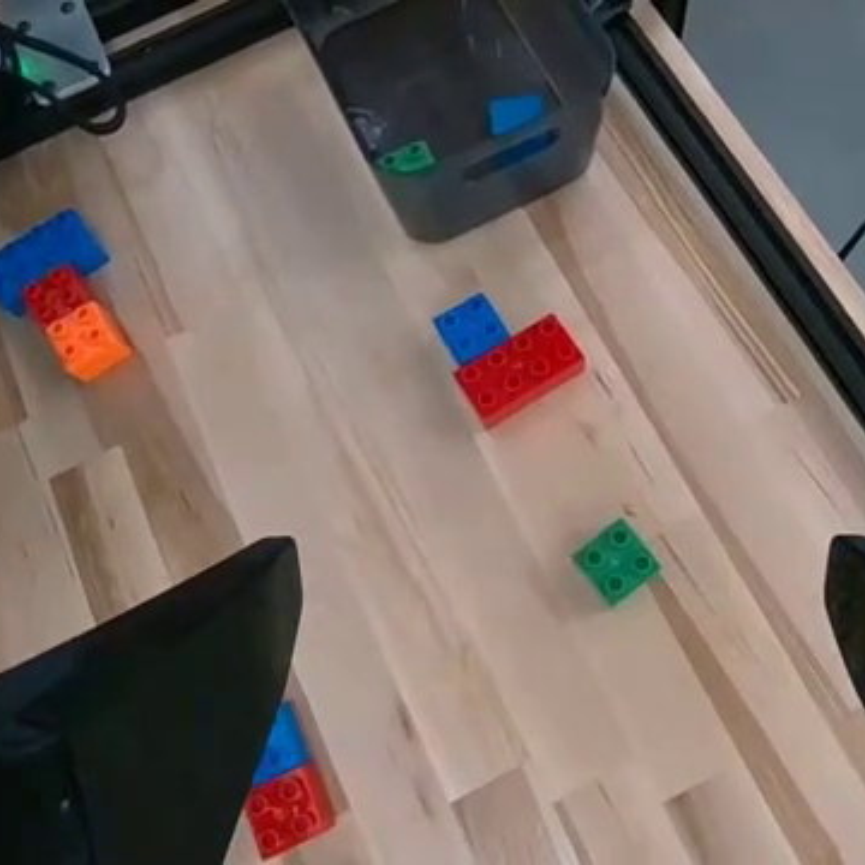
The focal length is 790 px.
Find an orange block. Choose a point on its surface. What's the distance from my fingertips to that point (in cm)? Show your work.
Where the fingertips would meet: pixel (574, 569), depth ≈ 10.9 cm
Orange block: pixel (85, 335), depth ≈ 43.9 cm
Ahead = object depth − fingertip depth = 43.9 − 10.9 = 33.0 cm
Right of the fingertips ≈ -24.4 cm
Down from the fingertips ≈ -7.5 cm
Total distance = √(ahead² + right² + down²) = √(33.0² + (-24.4)² + (-7.5)²) = 41.7 cm
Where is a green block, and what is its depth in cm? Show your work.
Position in the image: (613, 561)
Edge pixels: (597, 537), (637, 588)
Size in pixels = √((637 − 597)² + (588 − 537)²) = 65 px
True size ≈ 3.1 cm
Depth = focal length × true size / size in pixels = 790 × 3.1 / 65 = 37.7 cm
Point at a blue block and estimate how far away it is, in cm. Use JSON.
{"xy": [58, 243], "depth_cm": 45.5}
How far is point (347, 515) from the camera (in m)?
0.417
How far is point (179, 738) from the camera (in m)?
0.075
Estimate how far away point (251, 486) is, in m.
0.425
